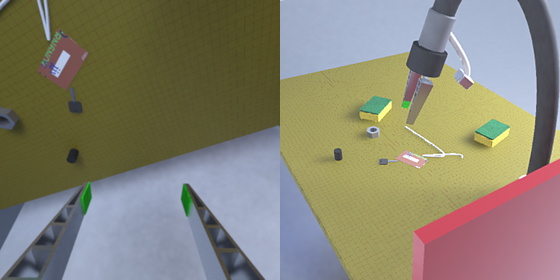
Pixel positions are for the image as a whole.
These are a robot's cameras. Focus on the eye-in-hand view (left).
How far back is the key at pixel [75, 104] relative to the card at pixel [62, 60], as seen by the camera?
About 5.2 cm

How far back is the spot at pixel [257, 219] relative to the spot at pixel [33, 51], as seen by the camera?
About 17.3 cm

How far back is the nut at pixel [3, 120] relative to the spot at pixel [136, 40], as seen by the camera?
About 7.8 cm

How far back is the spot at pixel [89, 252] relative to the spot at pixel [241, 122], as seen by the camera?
About 17.0 cm

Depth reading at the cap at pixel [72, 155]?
About 39.6 cm

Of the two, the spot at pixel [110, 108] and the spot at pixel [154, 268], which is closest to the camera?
The spot at pixel [110, 108]

